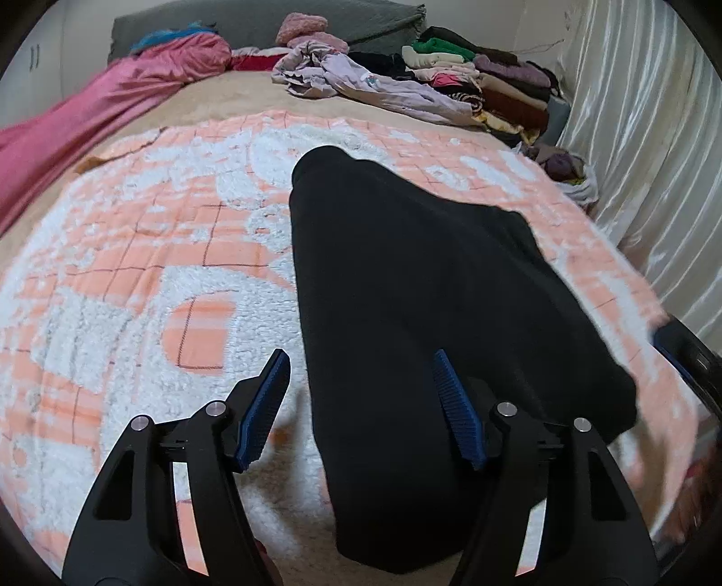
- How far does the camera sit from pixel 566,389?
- 13.9 cm.
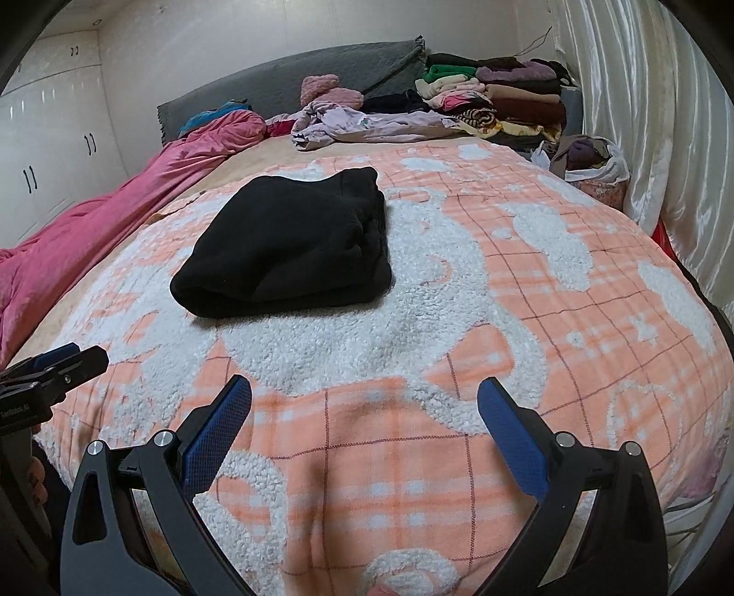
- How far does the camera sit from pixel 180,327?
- 23.8 cm.
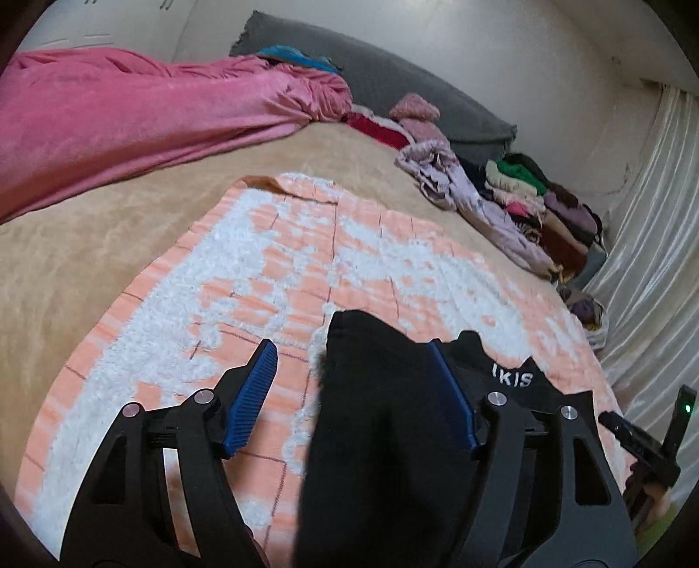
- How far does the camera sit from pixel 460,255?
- 49.3 cm.
